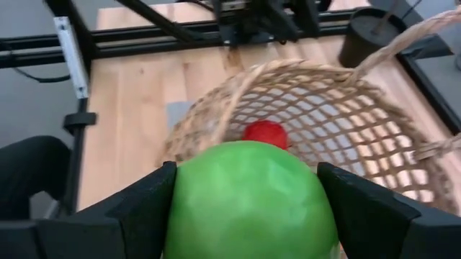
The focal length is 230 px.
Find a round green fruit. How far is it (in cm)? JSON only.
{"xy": [248, 205], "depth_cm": 7.5}
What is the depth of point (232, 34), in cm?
55.5
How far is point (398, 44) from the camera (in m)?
0.20
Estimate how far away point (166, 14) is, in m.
0.60
